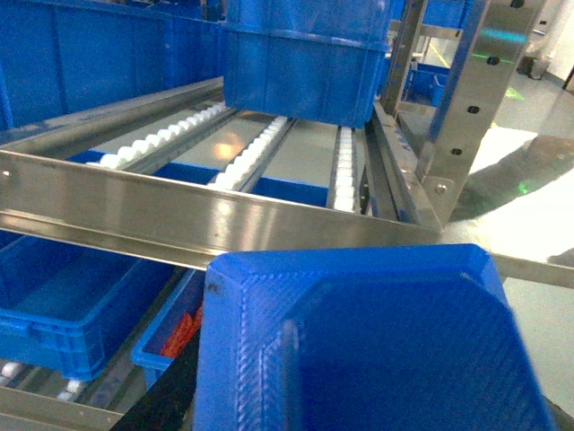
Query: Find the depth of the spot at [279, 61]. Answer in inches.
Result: 29.1in
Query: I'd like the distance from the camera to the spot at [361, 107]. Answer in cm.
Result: 75.3cm
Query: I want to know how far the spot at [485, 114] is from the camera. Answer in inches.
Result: 15.1in
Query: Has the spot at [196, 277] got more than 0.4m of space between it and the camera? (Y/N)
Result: Y
